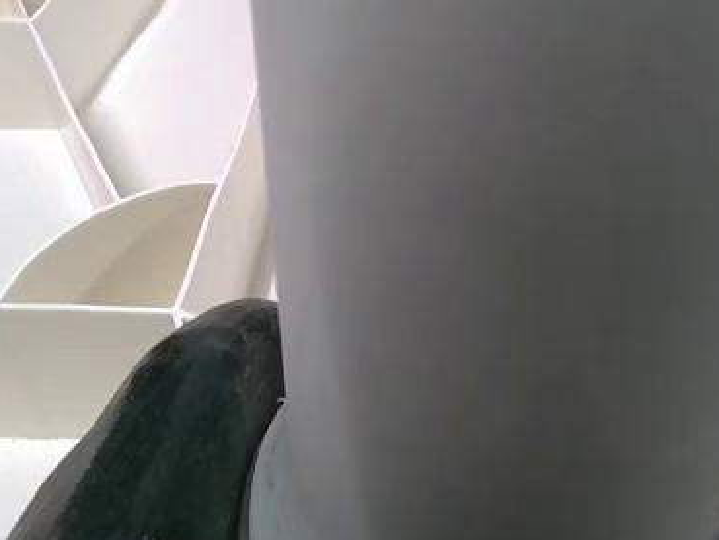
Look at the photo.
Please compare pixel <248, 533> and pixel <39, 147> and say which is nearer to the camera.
Pixel <248, 533>.

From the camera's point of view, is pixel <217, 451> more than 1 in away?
Yep.

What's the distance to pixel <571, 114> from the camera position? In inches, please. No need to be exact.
Approx. 2 in.

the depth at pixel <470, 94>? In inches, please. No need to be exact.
Approx. 2 in.

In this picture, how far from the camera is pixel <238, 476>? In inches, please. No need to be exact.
Approx. 3 in.

